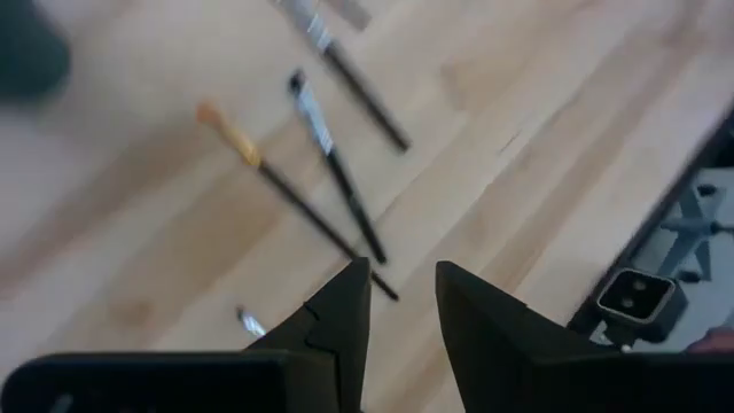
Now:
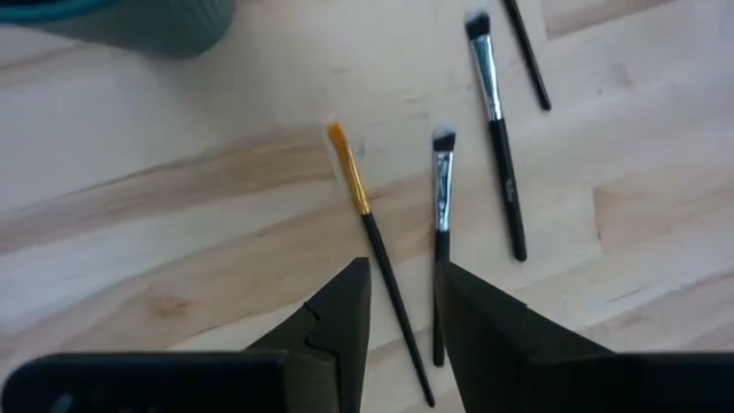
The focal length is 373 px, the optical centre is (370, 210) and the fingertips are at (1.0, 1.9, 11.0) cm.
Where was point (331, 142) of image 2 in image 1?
[204, 123]
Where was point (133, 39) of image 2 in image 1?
out of view
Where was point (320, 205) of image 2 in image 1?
[218, 176]
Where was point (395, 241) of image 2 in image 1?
[297, 174]
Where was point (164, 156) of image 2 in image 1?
[73, 181]
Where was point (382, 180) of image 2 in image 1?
[258, 135]
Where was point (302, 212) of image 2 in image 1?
[207, 187]
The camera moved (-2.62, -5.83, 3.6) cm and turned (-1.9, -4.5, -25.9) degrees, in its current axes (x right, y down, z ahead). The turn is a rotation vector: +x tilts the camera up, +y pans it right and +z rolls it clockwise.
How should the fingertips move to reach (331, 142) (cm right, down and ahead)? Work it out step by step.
Match in image 1: (204, 123)
Lens distortion: small
Corrected for the turn = (204, 123) rotated by (1.9, 4.5, 25.9) degrees = (291, 56)
Disparity in y = 56 - 142 = -86 px
Pixels from centre = 56 - 210 = -154 px
Depth = (focal length * move down - pixels from centre * move ahead) / disparity = (373 * (-5.83) - (-154) * 3.6) / (-86) = (-2174.59 - (-554.4)) / (-86) = -1620.19 / (-86) = 18.8 cm
Right of the camera = (x - centre x) * depth / focal length = (331 - 370) * 18.8 / 373 = -2.0 cm
Down from the camera = (y - centre y) * depth / focal length = (142 - 210) * 18.8 / 373 = -3.4 cm
From the fingertips = (right, down, depth) - fingertips = (-2.0, -3.4, 18.8) - (1.0, 1.9, 11.0) = (-3.0, -5.3, 7.8) cm
Would closing now pinch that exact spot? no
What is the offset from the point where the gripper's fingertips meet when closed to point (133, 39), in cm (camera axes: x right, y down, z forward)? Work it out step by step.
Match in image 1: out of view, so can't triangulate
Depth by eye ~ 10.6 cm
Right of the camera = (x - centre x) * depth / focal length = (133 - 370) * 10.6 / 373 = -6.7 cm
Down from the camera = (y - centre y) * depth / focal length = (39 - 210) * 10.6 / 373 = -4.9 cm
From the fingertips = (right, down, depth) - fingertips = (-6.7, -4.9, 10.6) - (1.0, 1.9, 11.0) = (-7.7, -6.8, -0.4) cm
Would closing now pinch that exact spot? no
